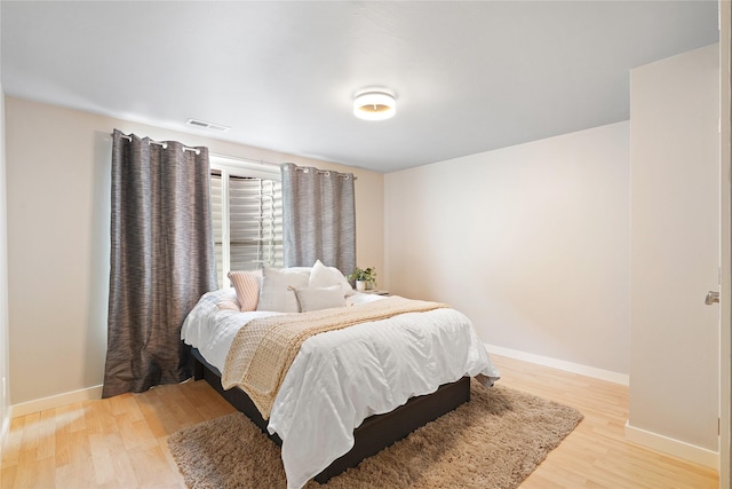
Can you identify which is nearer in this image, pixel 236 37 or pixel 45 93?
pixel 236 37

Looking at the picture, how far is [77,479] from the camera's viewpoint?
77.9 inches

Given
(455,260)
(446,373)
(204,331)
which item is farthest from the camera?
(455,260)

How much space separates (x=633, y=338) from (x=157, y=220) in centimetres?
379

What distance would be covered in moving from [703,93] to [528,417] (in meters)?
2.32

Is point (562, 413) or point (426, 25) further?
point (562, 413)

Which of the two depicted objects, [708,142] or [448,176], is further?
[448,176]

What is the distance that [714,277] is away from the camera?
204 cm

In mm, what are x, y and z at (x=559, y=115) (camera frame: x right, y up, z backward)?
(1662, 1108, -3080)

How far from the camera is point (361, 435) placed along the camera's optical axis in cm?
207

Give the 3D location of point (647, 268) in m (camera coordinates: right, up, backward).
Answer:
(1.77, -0.15, -2.26)

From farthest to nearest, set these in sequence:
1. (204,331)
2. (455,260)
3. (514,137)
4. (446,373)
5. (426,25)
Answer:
1. (455,260)
2. (514,137)
3. (204,331)
4. (446,373)
5. (426,25)

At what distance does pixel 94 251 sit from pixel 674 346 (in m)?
4.26

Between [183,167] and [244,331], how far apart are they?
1.80 metres

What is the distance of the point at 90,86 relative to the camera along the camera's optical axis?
2.48 metres

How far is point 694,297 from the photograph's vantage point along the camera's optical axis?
2109 mm

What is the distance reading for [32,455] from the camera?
2188 millimetres

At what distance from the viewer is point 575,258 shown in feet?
11.7

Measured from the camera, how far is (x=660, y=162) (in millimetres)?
2207

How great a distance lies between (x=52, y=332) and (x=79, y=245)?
701 mm

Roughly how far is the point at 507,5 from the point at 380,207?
3.76 m

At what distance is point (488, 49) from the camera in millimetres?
2059

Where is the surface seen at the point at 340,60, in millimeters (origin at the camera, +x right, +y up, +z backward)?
(-154, 1103, -2152)
